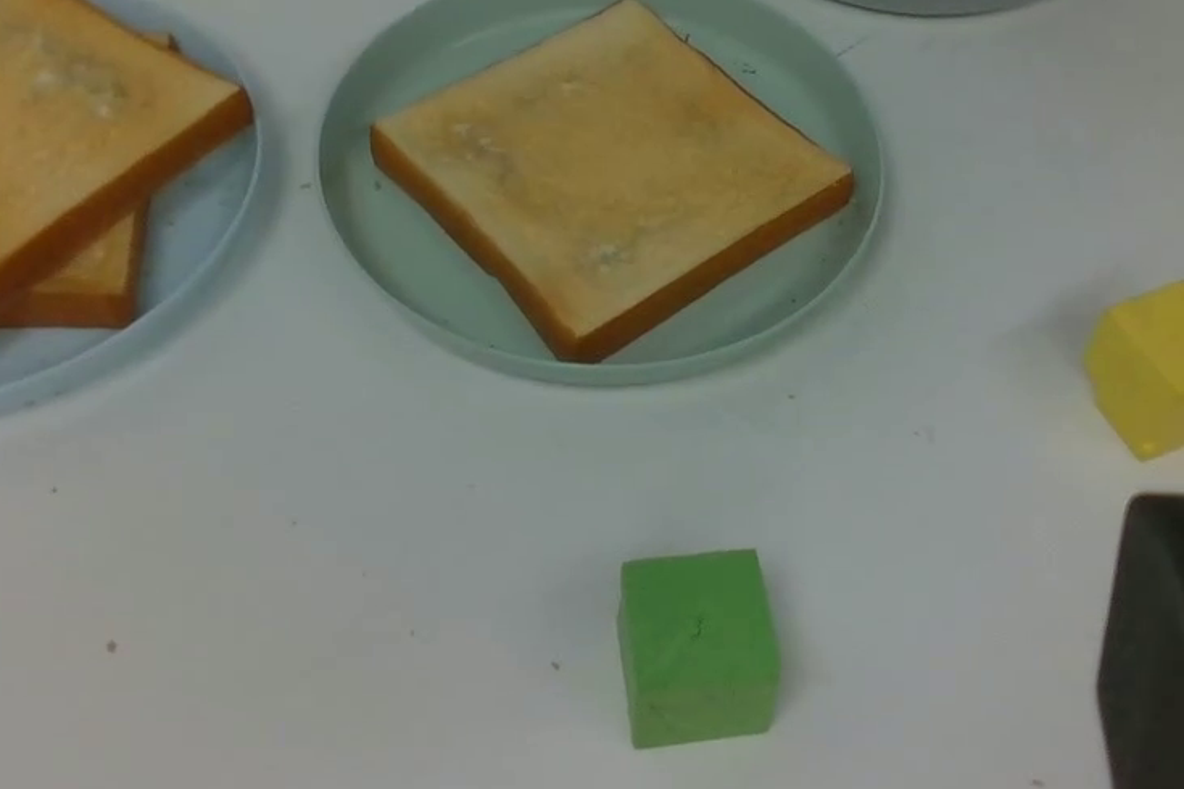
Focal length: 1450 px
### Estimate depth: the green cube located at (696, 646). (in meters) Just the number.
0.341

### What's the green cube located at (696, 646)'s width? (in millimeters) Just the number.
37

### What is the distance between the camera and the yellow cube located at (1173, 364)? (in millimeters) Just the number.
410

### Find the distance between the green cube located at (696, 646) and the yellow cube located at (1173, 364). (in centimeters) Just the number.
16.4

